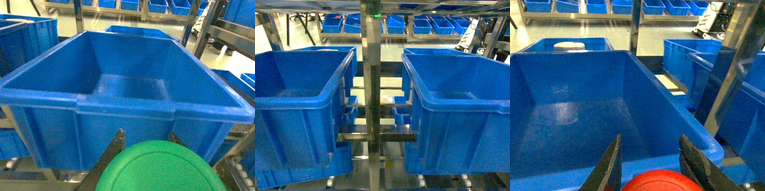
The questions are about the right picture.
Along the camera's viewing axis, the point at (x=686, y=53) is 81.1 centimeters out.
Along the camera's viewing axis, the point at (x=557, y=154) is 43.6 centimeters out.
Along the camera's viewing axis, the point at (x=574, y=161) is 42.2 centimeters out.
